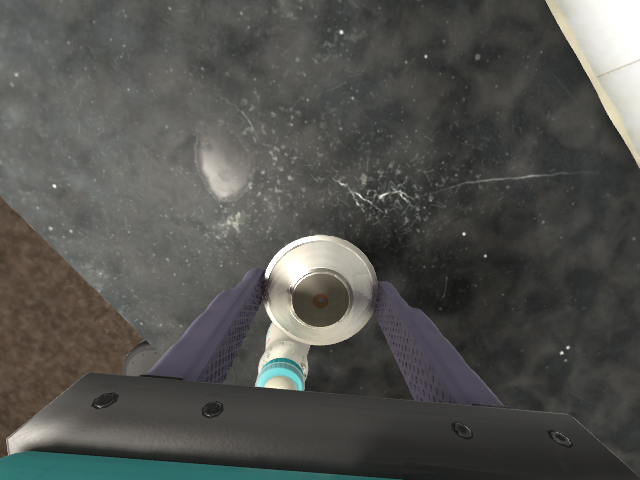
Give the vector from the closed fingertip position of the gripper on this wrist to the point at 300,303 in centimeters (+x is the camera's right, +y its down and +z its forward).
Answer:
(-1.3, 0.5, -2.2)

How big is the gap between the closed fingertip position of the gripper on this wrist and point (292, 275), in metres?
0.031

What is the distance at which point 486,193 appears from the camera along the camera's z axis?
331 millimetres

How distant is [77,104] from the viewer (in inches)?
12.06

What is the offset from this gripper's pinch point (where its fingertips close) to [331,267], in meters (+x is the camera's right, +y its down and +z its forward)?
(0.008, -0.019, -0.023)

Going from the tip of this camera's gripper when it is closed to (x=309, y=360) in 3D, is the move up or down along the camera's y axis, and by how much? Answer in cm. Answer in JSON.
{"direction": "down", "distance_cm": 12.5}

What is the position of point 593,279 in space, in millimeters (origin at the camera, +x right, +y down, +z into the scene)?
(353, 51, 353)

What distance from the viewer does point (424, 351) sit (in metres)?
0.117

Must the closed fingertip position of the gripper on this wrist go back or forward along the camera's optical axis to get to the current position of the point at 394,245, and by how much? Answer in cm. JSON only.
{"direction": "forward", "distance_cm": 13.6}

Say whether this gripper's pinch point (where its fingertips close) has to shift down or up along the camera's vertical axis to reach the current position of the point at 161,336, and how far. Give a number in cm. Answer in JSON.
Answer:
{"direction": "down", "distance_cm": 8.9}

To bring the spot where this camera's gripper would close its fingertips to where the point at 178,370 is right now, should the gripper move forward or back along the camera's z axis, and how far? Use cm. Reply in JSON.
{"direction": "back", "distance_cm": 11.7}

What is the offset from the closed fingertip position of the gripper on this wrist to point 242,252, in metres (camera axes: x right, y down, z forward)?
(-0.096, -0.022, 0.135)

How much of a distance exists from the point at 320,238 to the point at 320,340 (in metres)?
0.075

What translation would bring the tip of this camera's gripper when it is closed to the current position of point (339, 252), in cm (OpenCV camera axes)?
(1.3, -2.9, -1.8)

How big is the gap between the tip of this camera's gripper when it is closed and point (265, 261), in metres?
0.154

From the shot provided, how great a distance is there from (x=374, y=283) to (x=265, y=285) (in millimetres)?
78

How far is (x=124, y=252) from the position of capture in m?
0.338

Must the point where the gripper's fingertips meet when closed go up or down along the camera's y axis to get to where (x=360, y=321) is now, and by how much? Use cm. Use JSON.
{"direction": "down", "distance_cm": 2.2}

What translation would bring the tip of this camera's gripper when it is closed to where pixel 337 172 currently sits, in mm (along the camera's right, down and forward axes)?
(21, -117, 119)

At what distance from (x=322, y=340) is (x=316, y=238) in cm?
7.6
